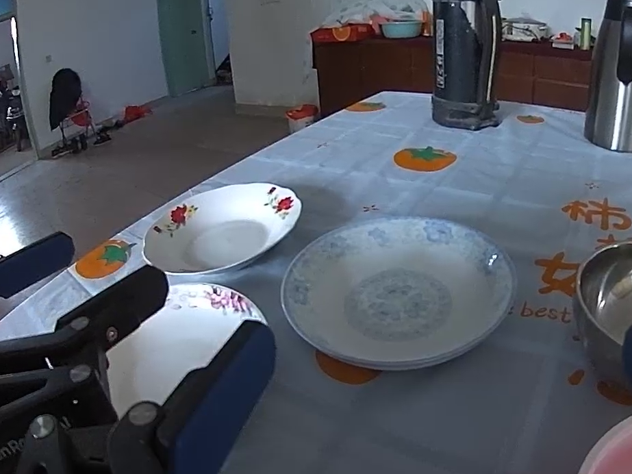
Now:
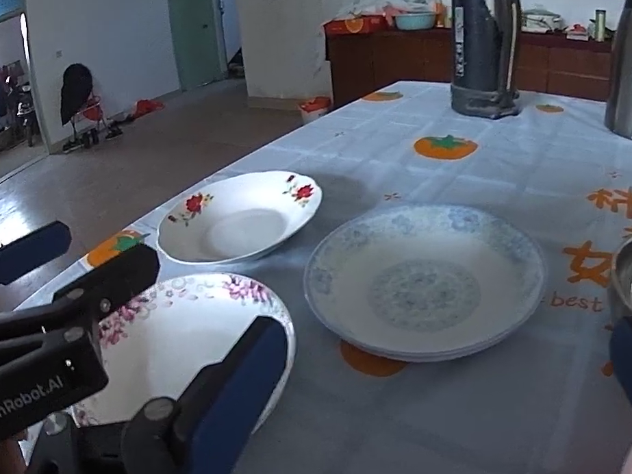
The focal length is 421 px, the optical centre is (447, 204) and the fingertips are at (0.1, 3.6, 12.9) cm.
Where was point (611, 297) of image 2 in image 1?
[575, 309]
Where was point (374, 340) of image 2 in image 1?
[347, 349]
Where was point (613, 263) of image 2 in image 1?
[579, 275]
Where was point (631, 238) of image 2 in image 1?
[599, 250]
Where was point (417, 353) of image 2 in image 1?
[389, 362]
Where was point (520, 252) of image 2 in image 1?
[491, 264]
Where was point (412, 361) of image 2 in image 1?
[384, 369]
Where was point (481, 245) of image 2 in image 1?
[454, 257]
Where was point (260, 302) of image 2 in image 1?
[240, 312]
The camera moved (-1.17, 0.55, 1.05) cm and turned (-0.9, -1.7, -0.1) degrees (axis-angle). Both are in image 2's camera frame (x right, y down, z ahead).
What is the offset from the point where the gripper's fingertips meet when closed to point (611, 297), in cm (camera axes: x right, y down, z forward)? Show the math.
In image 1: (575, 309)
Lens distortion: too large to triangulate
Estimated depth ≈ 24.0 cm
Right of the camera ≈ 10.1 cm
Down from the camera ≈ 5.7 cm
From the fingertips = (right, down, depth) − fingertips = (10.1, 5.7, 24.0) − (0.1, 3.6, 12.9) = (10.0, 2.1, 11.1) cm
Is that point where the fingertips would close? no
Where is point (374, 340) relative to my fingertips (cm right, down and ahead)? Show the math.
In image 1: (347, 349)
Lens distortion: too large to triangulate
Estimated depth ≈ 26.2 cm
Right of the camera ≈ -4.8 cm
Down from the camera ≈ 8.8 cm
From the fingertips = (right, down, depth) − fingertips = (-4.8, 8.8, 26.2) − (0.1, 3.6, 12.9) = (-4.9, 5.2, 13.3) cm
Is that point where the fingertips would close? no
